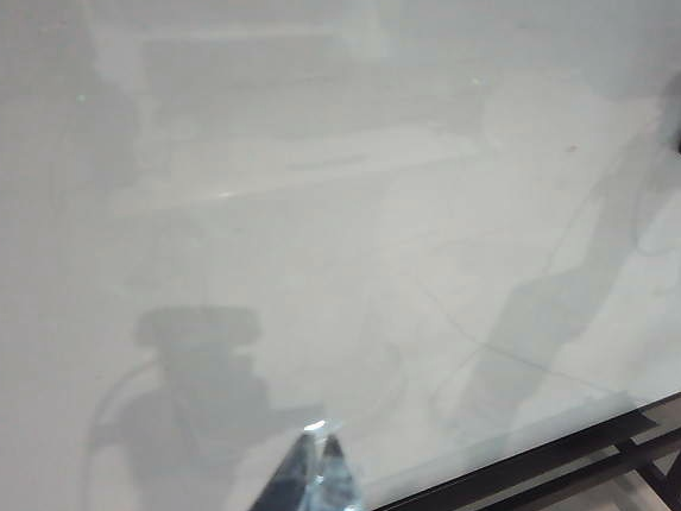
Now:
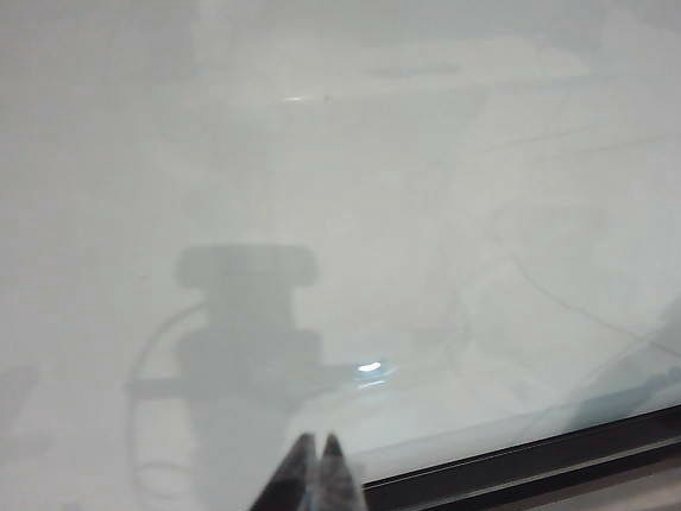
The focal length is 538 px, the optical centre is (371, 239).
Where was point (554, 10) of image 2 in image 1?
[414, 157]
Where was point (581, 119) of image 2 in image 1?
[448, 223]
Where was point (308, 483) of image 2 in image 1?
on the gripper
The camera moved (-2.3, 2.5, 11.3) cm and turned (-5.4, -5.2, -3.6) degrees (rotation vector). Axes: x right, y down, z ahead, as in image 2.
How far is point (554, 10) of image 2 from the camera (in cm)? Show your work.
Same point in image 1: (414, 157)
Lens distortion: small
With the camera's turn undone = (414, 157) rotated by (5.4, 5.2, 3.6) degrees = (472, 107)
Disparity in y = 107 - 10 = 97 px
Pixels from centre = 107 - 239 = -132 px
Depth = (focal length * move down - pixels from centre * move ahead) / disparity = (538 * 2.5 - (-132) * 11.3) / 97 = (1345 - (-1491.6)) / 97 = 2836.6 / 97 = 29.2 cm
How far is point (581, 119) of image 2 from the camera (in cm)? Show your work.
Same point in image 1: (448, 223)
Lens distortion: small
With the camera's turn undone = (448, 223) rotated by (5.4, 5.2, 3.6) degrees = (502, 178)
Disparity in x = 502 - 581 = -79 px
Pixels from centre = 502 - 371 = 131 px
Depth = (focal length * move right - pixels from centre * move ahead) / disparity = (538 * (-2.3) - 131 * 11.3) / (-79) = (-1237.4 - 1480.3) / (-79) = -2717.7 / (-79) = 34.4 cm
